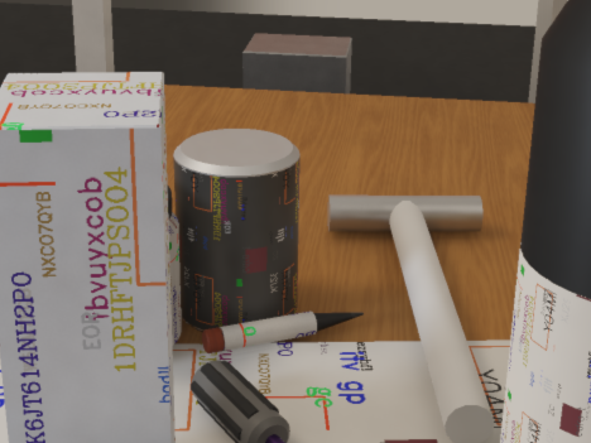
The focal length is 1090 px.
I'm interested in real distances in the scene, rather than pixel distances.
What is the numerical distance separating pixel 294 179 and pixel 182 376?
12.9 cm

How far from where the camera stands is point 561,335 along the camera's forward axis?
0.378m

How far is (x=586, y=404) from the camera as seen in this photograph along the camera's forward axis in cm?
38.0

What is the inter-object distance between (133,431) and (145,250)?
0.259 ft

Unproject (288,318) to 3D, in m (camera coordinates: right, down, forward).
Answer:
(-0.004, 0.057, 0.643)

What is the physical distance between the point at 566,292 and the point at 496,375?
25.1 centimetres

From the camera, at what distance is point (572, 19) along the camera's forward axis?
354 mm

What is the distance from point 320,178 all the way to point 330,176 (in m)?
0.010

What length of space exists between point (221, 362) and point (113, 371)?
158 millimetres

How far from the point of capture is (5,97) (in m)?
0.411

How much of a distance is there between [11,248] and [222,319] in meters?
0.259

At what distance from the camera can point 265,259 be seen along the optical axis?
24.90 inches

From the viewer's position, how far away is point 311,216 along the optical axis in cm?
82.3

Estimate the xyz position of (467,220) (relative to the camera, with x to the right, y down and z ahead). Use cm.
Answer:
(12.4, -0.1, 78.0)

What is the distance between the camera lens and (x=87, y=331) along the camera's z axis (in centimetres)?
41.4

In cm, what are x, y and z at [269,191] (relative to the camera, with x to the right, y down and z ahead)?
(-1.5, -1.7, 61.7)

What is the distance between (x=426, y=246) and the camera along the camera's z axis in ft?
2.332

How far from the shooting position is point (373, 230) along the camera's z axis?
0.785 metres
